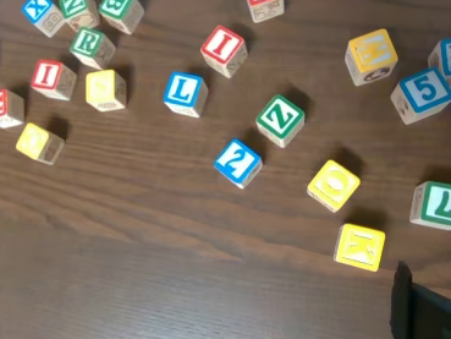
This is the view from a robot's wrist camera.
If the blue-framed cube at pixel <238, 162> were nudged slightly to the left from the camera's view, would the blue-framed cube at pixel <238, 162> and the green-lettered cube at pixel <443, 198> end up further apart or closer together?
further apart
If the robot turned its wrist camera as little as possible so that the yellow cube at pixel <334, 184> just slipped out of view, would it turn right or left?
left
Scanning sideways across the image, starting from which edge, left or right, would the green-lettered cube at pixel <443, 198> turn up later?
left
In 'from the camera, the yellow cube at pixel <334, 184> is on the ___ of the blue-framed cube at pixel <238, 162>', which option is correct, left or right?
right
